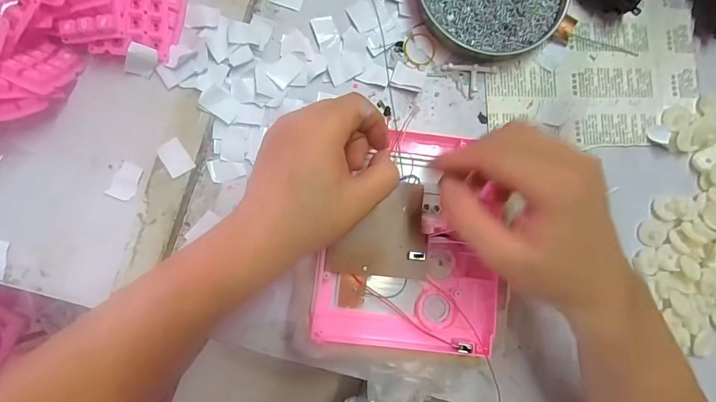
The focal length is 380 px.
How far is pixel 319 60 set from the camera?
1.093 ft

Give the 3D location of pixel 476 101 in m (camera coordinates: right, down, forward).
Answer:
(0.108, -0.090, 0.345)

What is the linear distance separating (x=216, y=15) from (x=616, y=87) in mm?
368

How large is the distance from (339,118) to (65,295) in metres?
0.26

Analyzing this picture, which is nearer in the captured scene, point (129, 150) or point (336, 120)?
point (336, 120)

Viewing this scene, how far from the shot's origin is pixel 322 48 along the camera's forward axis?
1.099 ft

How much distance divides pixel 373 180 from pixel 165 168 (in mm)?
178

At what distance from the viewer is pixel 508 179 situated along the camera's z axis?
20.1 cm

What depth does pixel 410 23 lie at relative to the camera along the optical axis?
34.6 cm

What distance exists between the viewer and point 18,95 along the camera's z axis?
0.28 meters

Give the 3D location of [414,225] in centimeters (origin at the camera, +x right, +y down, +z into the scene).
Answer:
(4.3, 1.9, 28.7)

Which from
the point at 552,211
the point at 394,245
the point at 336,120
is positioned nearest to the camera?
the point at 552,211

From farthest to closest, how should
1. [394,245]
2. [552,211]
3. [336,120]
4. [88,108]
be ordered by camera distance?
1. [88,108]
2. [394,245]
3. [336,120]
4. [552,211]

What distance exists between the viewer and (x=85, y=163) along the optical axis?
30.6 centimetres

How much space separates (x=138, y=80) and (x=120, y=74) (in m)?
0.02

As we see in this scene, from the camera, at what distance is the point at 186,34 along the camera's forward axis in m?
0.32

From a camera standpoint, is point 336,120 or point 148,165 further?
point 148,165

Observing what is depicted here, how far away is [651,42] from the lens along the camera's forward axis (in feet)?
1.19

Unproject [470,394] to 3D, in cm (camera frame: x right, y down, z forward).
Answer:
(9.3, 16.0, 31.3)

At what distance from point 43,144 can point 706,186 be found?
0.58 metres

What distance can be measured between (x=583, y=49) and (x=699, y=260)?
21.7 centimetres

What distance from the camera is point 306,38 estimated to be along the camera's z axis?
336 mm

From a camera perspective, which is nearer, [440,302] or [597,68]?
[440,302]
